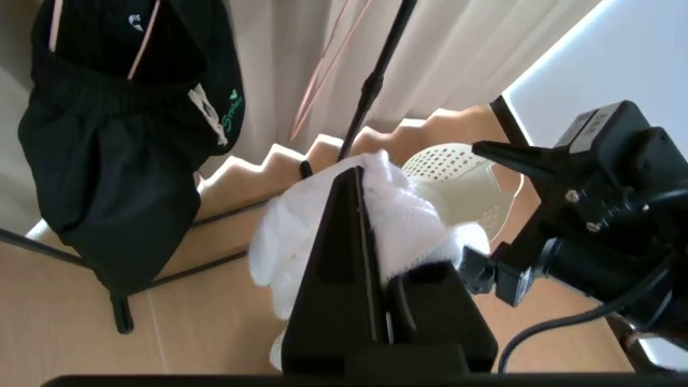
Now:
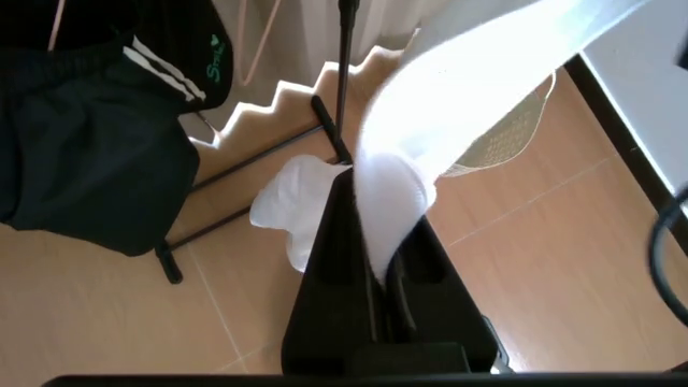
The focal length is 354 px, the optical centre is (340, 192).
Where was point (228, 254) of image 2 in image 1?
[190, 307]
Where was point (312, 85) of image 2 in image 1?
[304, 153]
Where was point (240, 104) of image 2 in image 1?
[231, 158]
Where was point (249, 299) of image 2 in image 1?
[204, 359]
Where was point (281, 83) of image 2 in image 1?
[274, 146]
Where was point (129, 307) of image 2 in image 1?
[62, 356]
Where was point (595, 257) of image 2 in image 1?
[547, 351]
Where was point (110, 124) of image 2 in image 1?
[160, 155]
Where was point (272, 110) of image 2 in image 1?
[261, 169]
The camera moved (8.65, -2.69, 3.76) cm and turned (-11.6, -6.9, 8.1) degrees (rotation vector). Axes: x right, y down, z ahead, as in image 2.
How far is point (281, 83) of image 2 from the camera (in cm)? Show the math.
Same point in image 1: (274, 146)
Lens distortion: small
With the camera's turn undone = (274, 146) rotated by (11.6, 6.9, -8.1) degrees = (304, 79)
Parallax in x = 304 - 281 = 23 px
Pixels from centre = 304 - 340 = -36 px
Depth = (focal length * move right - pixels from centre * move ahead) / parallax = (354 * 8.65 - (-36) * 3.76) / 23 = (3062.1 - (-135.36)) / 23 = 3197.46 / 23 = 139.0 cm
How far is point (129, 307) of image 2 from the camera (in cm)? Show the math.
Same point in image 1: (62, 356)
Lens distortion: small
With the camera's turn undone = (62, 356) rotated by (11.6, 6.9, -8.1) degrees = (159, 296)
Parallax in x = 159 - 129 = 30 px
Pixels from centre = 159 - 340 = -181 px
Depth = (focal length * move right - pixels from centre * move ahead) / parallax = (354 * 8.65 - (-181) * 3.76) / 30 = (3062.1 - (-680.56)) / 30 = 3742.66 / 30 = 124.8 cm
